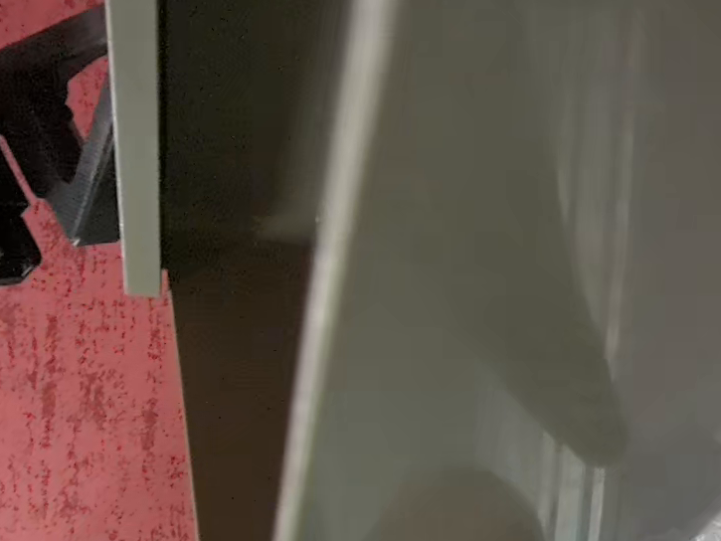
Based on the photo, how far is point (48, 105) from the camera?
0.282m

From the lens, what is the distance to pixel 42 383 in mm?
728

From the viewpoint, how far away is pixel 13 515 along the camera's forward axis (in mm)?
700

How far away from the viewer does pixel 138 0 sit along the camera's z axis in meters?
0.181

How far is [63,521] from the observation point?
0.707 meters

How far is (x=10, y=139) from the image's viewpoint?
0.287 metres
